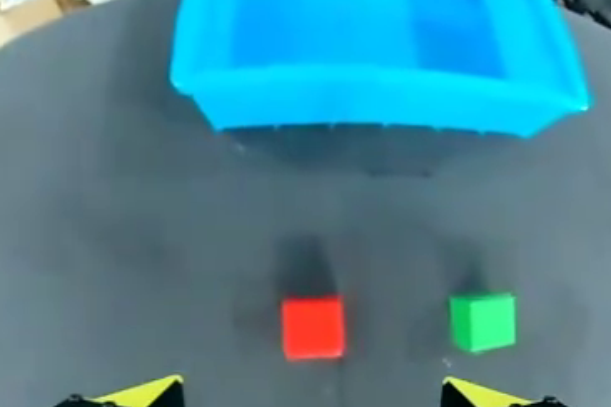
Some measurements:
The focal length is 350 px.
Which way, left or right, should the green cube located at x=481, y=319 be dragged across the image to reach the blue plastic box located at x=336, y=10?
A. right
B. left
B.
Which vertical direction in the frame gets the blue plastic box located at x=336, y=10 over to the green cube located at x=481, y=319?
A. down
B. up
A.
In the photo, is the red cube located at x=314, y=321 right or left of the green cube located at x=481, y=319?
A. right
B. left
B.
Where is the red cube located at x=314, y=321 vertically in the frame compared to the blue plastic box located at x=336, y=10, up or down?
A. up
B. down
B.
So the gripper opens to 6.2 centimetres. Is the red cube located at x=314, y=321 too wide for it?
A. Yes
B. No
B.
